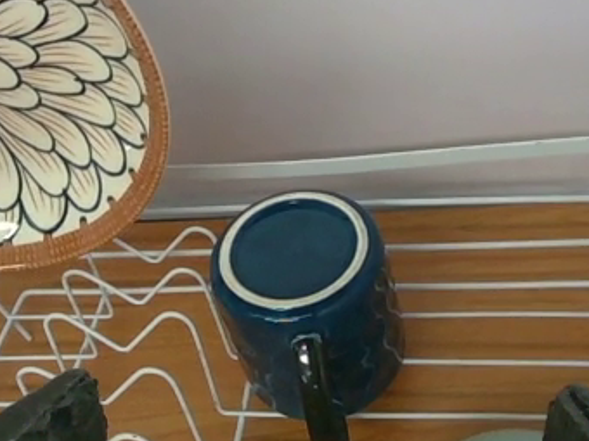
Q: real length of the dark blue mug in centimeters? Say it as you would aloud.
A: eleven centimetres
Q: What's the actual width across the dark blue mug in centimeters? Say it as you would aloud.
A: eight centimetres
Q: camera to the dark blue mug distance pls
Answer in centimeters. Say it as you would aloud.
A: thirty centimetres
